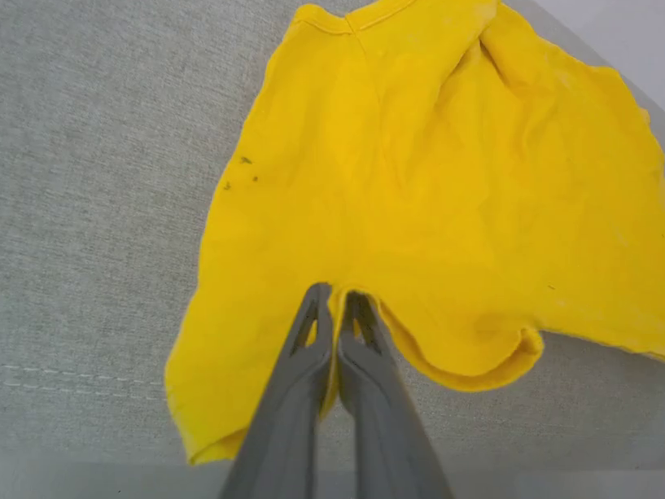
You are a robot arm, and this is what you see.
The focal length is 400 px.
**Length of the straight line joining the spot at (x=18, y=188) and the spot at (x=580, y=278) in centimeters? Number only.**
29.9

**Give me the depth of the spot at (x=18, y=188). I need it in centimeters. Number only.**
15.0

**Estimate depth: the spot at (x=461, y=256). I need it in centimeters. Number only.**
21.2

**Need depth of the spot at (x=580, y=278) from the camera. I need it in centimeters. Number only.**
25.3

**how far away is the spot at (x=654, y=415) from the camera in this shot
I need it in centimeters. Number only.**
33.5

